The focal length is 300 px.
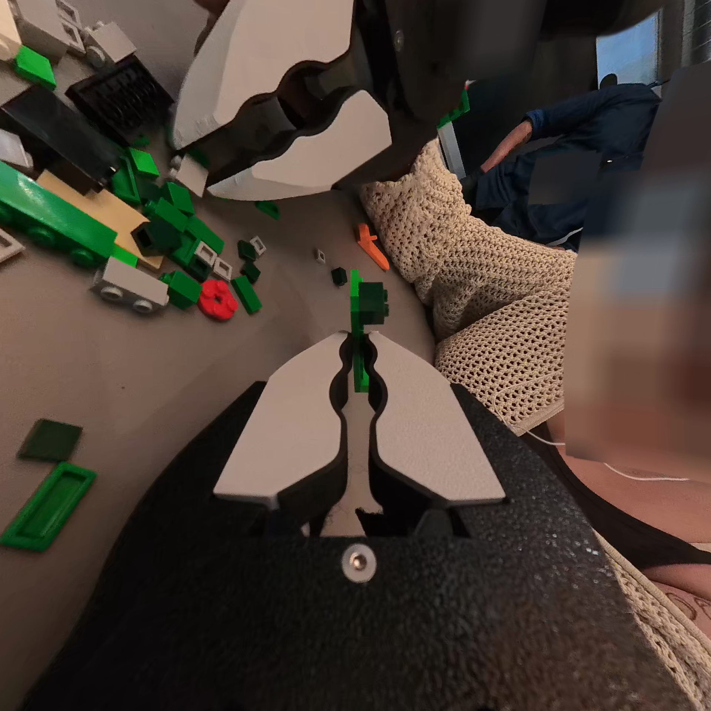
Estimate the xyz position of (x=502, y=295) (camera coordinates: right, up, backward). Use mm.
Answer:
(188, 77, -383)

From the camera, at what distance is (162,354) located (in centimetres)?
9.6

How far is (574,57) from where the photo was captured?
207.9cm

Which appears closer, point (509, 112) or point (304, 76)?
point (304, 76)

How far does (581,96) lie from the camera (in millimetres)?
1307

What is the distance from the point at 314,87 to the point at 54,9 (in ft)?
0.349

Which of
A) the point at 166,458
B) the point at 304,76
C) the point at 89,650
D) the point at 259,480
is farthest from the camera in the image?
the point at 304,76

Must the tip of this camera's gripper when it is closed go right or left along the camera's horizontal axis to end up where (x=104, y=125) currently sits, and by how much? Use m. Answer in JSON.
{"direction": "left", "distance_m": 0.077}

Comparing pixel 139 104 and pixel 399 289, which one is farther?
pixel 399 289

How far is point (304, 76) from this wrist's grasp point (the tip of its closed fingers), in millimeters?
141

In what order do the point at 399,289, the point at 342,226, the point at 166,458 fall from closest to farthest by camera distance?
the point at 166,458 → the point at 342,226 → the point at 399,289

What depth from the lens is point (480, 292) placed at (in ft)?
1.294

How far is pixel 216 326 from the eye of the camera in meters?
0.117

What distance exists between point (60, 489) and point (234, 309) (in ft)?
0.247

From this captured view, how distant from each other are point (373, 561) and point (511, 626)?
0.021 m

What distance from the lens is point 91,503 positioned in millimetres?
72

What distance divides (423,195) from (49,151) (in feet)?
1.023

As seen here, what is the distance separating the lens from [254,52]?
0.345 feet

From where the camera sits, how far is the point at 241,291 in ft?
0.427

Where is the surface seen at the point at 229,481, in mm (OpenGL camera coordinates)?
(-28, -28, -66)

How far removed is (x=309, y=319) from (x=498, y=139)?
10.081 ft

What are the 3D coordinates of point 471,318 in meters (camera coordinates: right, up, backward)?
(0.166, 0.053, -0.427)

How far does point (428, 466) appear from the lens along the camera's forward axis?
2.74 inches

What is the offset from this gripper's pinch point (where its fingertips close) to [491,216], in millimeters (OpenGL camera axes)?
(672, 678, -1331)

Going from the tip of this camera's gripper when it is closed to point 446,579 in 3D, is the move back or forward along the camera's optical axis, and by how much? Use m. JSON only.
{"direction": "back", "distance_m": 0.096}

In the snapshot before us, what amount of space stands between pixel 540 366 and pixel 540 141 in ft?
5.806

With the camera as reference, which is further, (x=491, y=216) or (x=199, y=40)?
(x=491, y=216)
